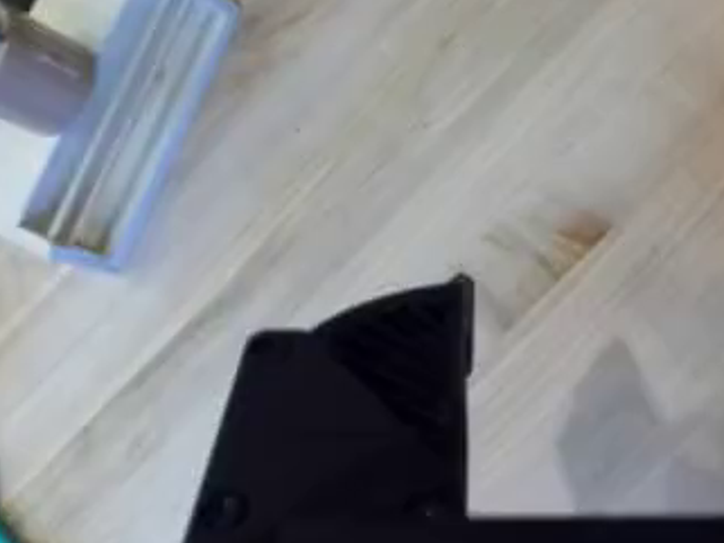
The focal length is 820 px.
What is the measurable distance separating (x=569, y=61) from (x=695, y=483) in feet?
0.673

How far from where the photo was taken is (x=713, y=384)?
0.336 m

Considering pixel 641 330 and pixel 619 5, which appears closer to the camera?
pixel 641 330

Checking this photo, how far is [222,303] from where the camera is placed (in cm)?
46.3

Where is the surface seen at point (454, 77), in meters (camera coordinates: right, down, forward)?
(0.048, -0.101, 0.422)

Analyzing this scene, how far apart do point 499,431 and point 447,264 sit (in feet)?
0.277

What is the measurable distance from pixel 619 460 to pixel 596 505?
2.2 centimetres

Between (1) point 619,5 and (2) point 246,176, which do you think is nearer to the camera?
(1) point 619,5

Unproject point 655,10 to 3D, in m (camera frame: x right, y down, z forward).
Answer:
(0.141, -0.126, 0.377)

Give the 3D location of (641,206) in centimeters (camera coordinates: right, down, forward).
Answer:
(12.8, -3.0, 36.4)

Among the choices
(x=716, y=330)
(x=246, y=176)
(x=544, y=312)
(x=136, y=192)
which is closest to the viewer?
(x=716, y=330)

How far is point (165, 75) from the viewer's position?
19.94 inches

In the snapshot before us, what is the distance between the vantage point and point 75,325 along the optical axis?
0.509 m

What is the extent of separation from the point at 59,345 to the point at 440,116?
0.264 meters

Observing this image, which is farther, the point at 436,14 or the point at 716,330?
the point at 436,14

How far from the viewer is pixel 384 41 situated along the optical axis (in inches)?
17.57

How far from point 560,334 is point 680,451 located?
0.072 meters

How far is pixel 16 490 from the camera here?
50.5 cm

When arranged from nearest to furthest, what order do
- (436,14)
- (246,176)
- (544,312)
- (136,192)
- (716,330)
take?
(716,330), (544,312), (436,14), (246,176), (136,192)

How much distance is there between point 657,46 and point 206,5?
0.898 feet

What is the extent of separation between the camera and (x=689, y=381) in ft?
1.120

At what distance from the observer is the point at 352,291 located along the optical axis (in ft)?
1.399

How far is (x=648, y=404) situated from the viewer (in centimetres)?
34.8
